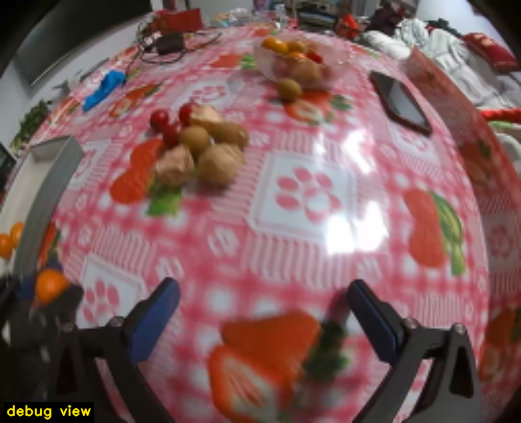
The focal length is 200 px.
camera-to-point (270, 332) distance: 10.1 centimeters
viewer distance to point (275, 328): 10.2 centimeters
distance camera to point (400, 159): 15.9 centimeters
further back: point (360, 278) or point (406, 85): Point (406, 85)
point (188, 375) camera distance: 8.7 centimeters
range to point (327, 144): 16.0 centimeters
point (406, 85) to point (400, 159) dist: 27.3 centimeters
